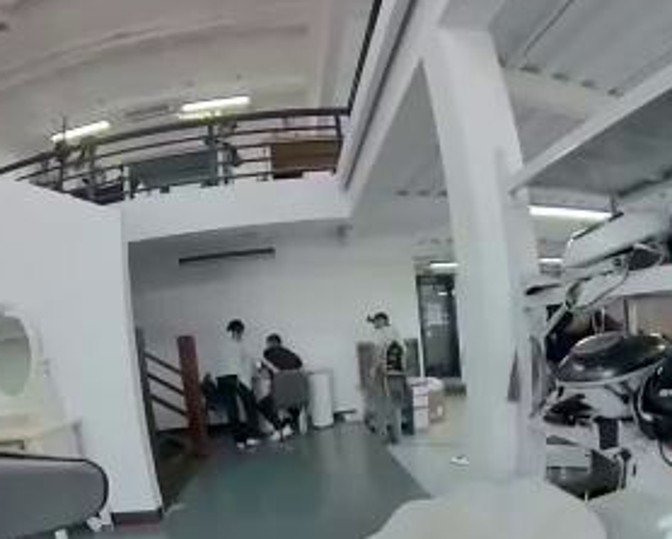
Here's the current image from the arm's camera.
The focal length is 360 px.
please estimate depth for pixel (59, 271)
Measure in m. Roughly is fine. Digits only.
2.0
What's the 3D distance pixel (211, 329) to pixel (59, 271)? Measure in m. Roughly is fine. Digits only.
2.4
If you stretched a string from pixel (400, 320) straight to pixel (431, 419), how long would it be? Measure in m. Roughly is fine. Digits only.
1.4
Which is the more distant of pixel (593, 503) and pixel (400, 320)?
pixel (400, 320)
